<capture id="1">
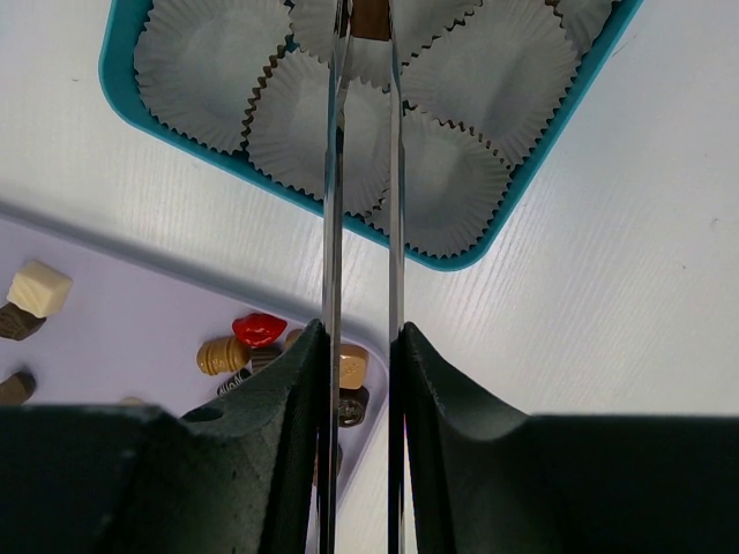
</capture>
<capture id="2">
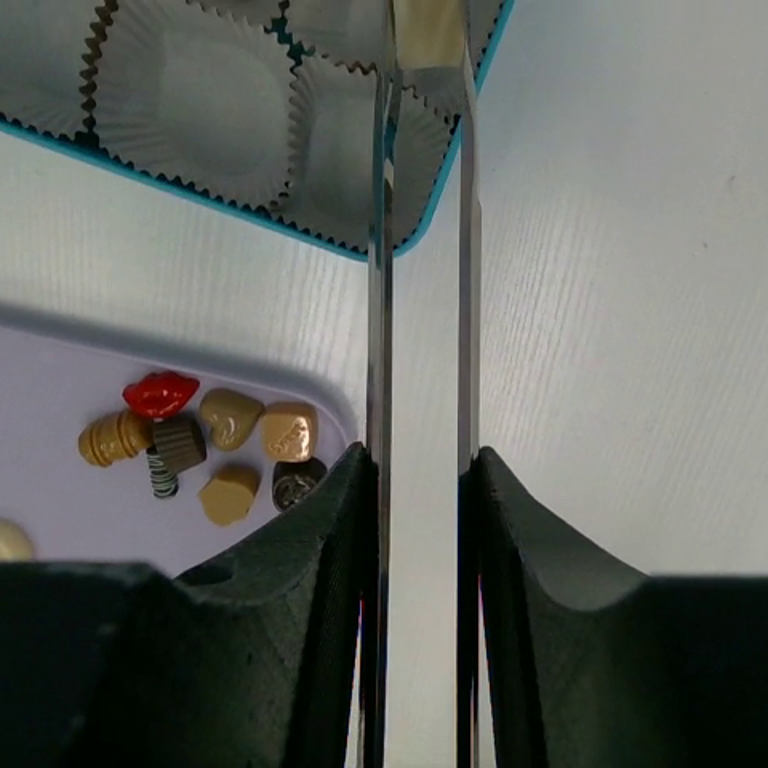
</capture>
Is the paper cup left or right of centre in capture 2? left
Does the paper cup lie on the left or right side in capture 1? left
